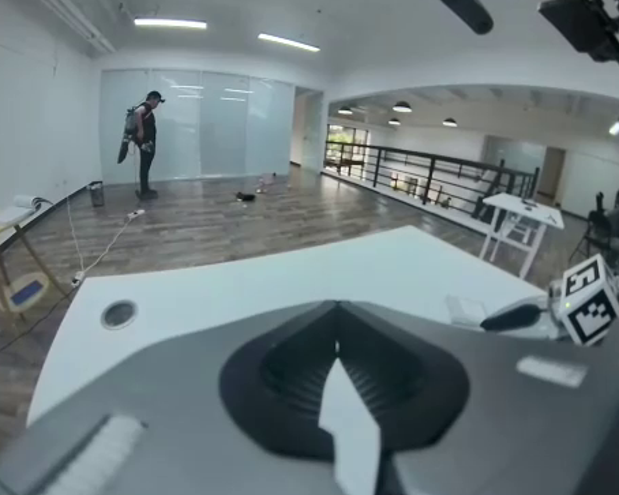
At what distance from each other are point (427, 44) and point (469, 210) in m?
2.872

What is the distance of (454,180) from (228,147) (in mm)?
4520

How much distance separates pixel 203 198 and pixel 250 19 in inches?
142.89

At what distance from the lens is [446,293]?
366 mm

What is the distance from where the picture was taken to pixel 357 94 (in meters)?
3.513

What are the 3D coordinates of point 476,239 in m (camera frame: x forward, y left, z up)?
(2.230, -2.178, 0.018)

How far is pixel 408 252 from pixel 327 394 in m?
0.402

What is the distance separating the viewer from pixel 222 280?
15.04 inches

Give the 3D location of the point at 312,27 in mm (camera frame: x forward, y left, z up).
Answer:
(2745, 71, 4383)

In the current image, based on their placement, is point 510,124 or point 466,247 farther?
point 510,124

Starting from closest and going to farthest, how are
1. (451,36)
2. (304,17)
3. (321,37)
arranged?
(451,36) → (304,17) → (321,37)

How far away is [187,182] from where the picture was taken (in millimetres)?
3673

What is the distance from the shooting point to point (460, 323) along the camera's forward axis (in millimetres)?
297

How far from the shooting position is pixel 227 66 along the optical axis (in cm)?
305.5

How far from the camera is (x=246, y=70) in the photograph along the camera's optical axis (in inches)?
127.76

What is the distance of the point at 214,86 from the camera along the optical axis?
3196 millimetres

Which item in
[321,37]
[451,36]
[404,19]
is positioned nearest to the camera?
[451,36]

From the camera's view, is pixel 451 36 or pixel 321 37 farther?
pixel 321 37

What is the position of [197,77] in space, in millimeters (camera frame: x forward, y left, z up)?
(2961, 2334, 3167)

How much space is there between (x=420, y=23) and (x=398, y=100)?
1.988 m

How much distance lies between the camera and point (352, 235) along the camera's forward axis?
7.240 ft

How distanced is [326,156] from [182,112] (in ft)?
11.381

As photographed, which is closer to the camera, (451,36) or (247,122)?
(451,36)
